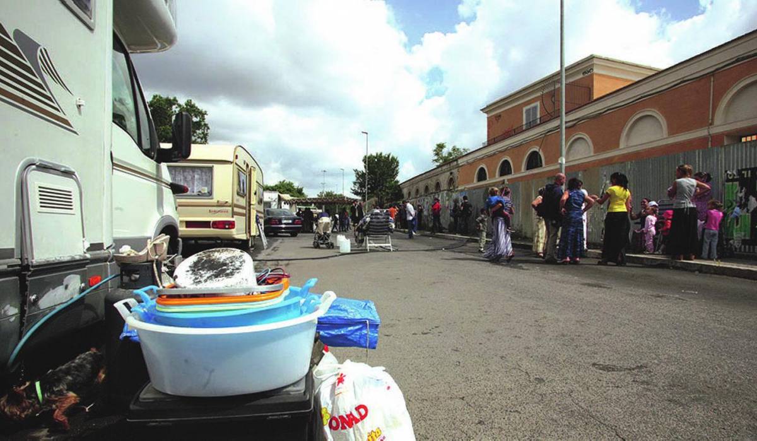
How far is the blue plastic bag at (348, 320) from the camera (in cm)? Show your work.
Edge pixels: (317, 323), (380, 323)
Actual span ≈ 35.8 cm
Span in pixels = 380 − 317 = 63 px
Focal length ≈ 420 px
Depth = focal length × actual span / span in pixels = 420 × 35.8 / 63 = 238.7 cm
